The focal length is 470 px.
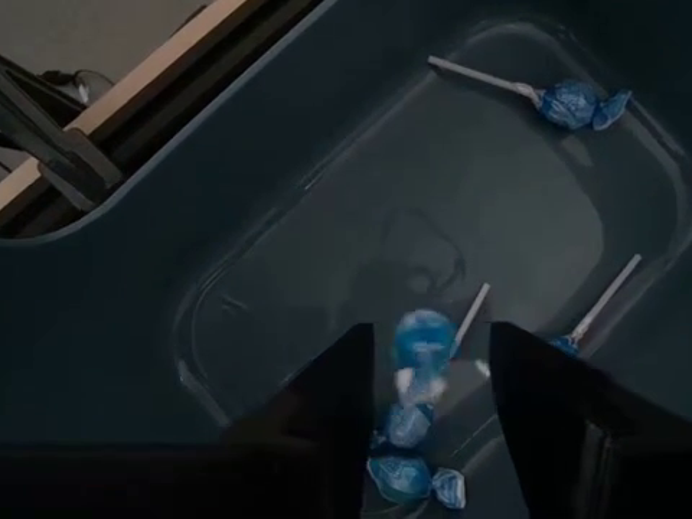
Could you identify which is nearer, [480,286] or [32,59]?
[480,286]

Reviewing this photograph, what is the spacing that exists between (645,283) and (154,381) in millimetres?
216

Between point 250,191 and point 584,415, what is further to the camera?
point 250,191

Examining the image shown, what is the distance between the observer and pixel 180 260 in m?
0.198

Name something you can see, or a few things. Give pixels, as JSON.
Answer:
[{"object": "blue lollipop", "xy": [421, 346]}]

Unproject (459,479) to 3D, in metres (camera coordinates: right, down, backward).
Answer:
(0.049, 0.094, -0.195)

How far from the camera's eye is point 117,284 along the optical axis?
0.171 m

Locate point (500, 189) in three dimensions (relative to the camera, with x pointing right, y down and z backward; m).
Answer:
(0.071, -0.032, -0.209)

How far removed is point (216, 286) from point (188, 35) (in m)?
0.114

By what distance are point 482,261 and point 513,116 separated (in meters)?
0.069

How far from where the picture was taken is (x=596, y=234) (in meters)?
0.205

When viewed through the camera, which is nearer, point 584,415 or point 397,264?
point 584,415

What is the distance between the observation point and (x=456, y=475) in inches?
7.72

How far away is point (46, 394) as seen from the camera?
0.143m

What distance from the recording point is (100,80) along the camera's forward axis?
1.125 m

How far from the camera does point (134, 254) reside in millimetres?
169

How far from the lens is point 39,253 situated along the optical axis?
0.448 ft
